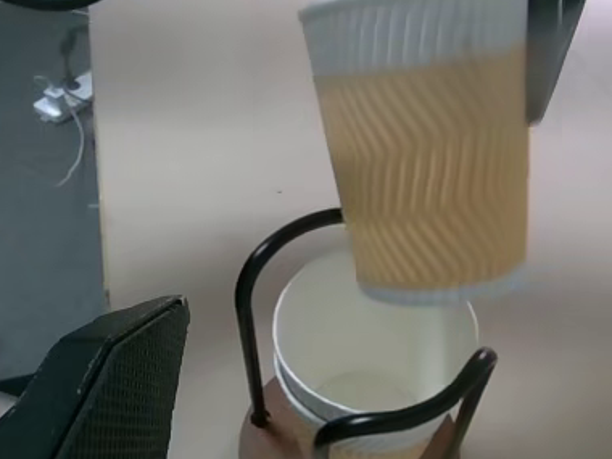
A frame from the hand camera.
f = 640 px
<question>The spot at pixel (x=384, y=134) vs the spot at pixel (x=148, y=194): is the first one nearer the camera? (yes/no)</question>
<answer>Yes</answer>
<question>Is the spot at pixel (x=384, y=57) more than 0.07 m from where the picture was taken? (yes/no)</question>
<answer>Yes</answer>
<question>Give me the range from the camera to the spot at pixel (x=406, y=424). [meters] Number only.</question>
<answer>0.187</answer>
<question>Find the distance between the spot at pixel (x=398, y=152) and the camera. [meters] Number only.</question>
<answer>0.157</answer>
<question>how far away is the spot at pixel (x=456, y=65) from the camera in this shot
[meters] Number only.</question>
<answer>0.148</answer>
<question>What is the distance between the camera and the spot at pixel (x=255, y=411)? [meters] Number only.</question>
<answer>0.297</answer>
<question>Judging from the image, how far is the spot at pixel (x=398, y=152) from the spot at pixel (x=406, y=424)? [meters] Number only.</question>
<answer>0.083</answer>
